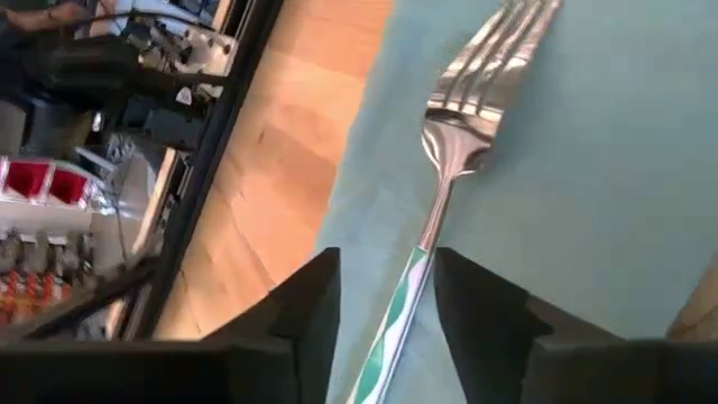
### How far must I translate sideways so my jaws align with the fork at pixel (x=466, y=107), in centimetres? A rough figure will do. Write numbers in words.
Right three centimetres

### how far till the fingertips are even with the fork at pixel (x=466, y=107)
(in centimetres) A rough figure will do. Write numbers in words.
Four centimetres

